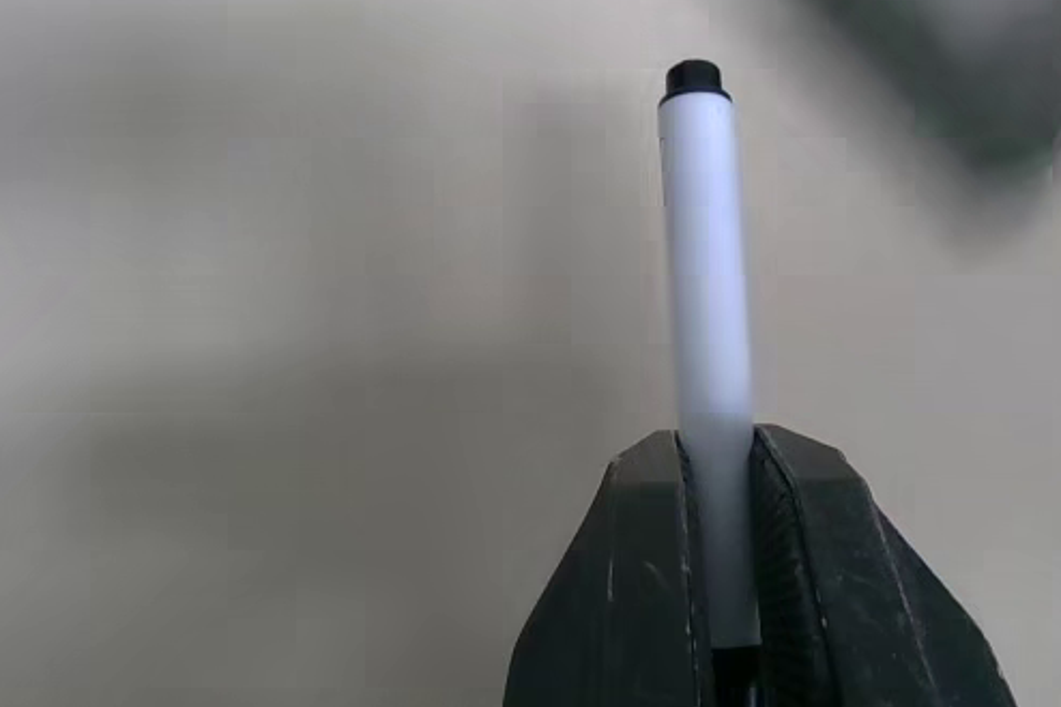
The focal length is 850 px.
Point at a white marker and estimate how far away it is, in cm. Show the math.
Position in the image: (705, 336)
Opposite edges: (693, 60), (731, 646)
Apparent size = sqrt((731 - 693)**2 + (646 - 60)**2) = 587 px
True size ~ 6.4 cm
Distance from the camera = focal length * true size / apparent size = 850 * 6.4 / 587 = 9.3 cm
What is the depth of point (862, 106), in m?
0.15
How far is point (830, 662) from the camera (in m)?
0.06
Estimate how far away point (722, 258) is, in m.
0.09
